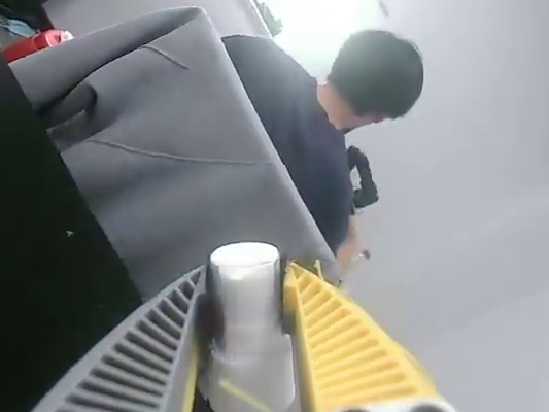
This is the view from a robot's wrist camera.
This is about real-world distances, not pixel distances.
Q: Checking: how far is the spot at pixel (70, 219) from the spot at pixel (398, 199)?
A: About 2.21 meters.
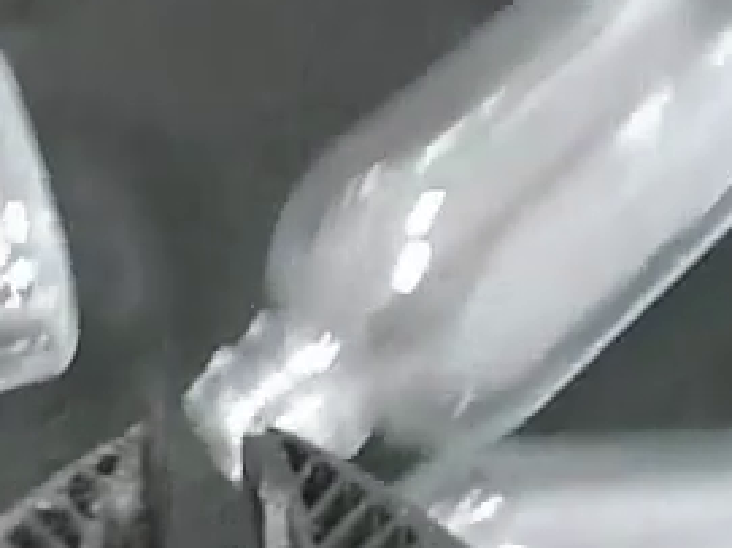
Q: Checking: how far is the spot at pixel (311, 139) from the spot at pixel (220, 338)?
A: About 0.03 meters.
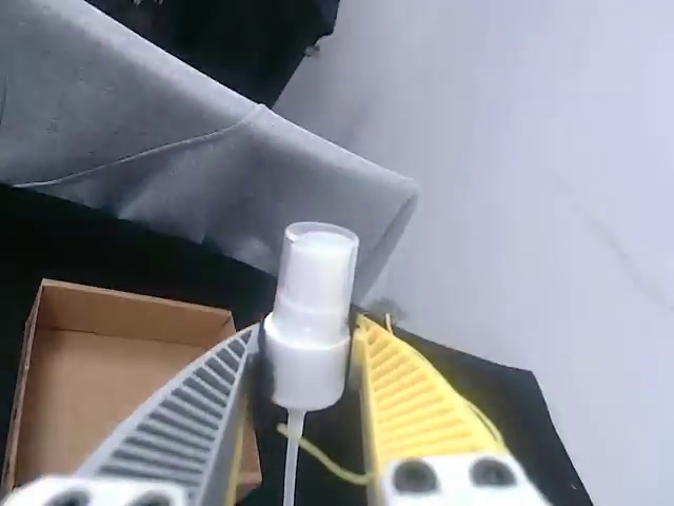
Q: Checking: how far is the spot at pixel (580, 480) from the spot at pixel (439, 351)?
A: About 0.30 meters.
